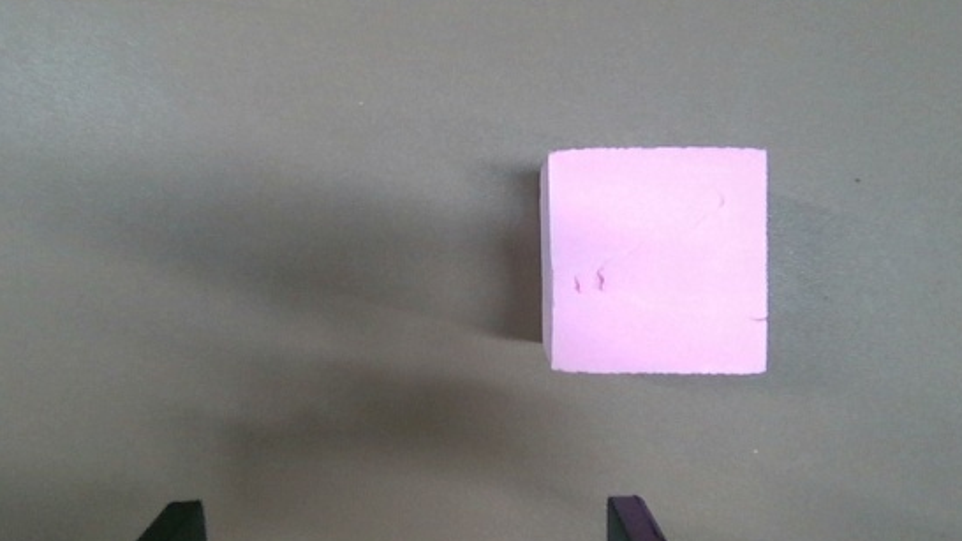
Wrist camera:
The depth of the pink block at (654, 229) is 7 inches.
